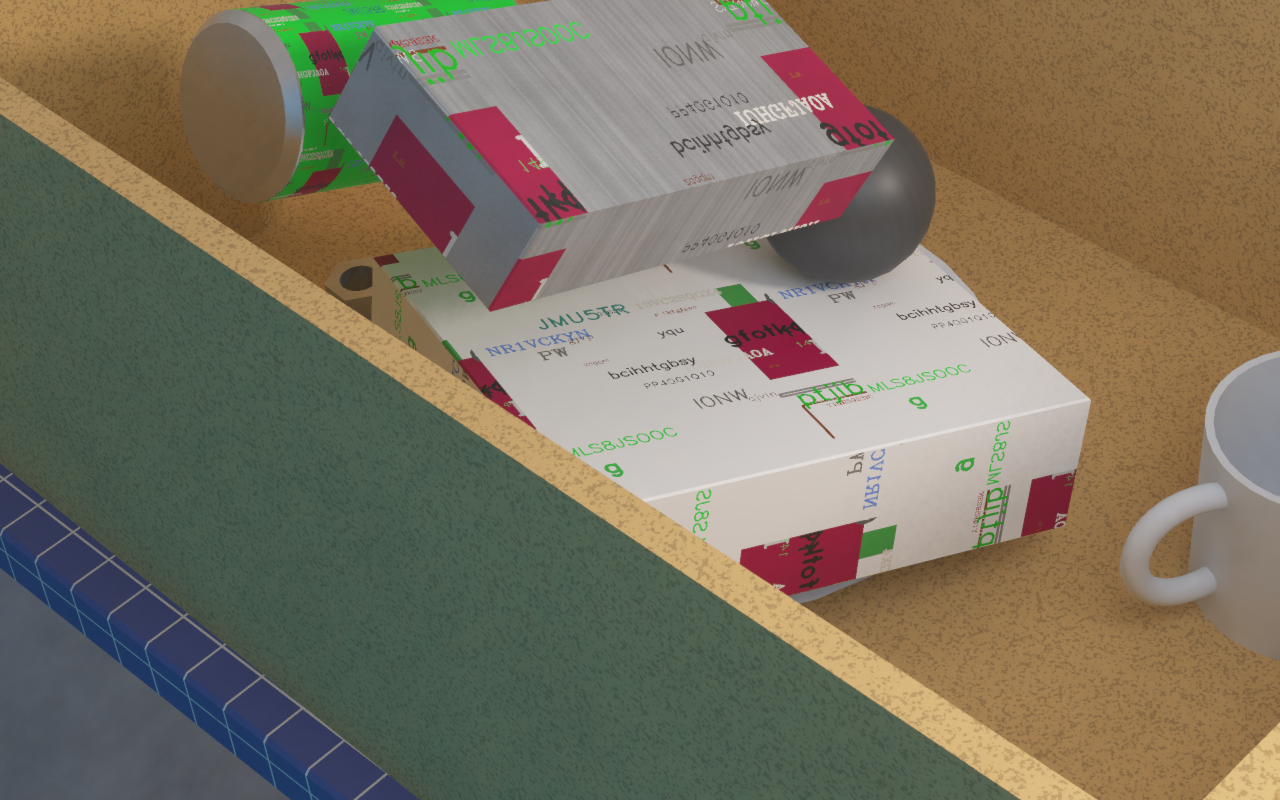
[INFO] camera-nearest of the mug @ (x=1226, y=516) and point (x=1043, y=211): the mug @ (x=1226, y=516)
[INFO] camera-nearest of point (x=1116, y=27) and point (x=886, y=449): point (x=886, y=449)
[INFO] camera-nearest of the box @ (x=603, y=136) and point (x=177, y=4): the box @ (x=603, y=136)
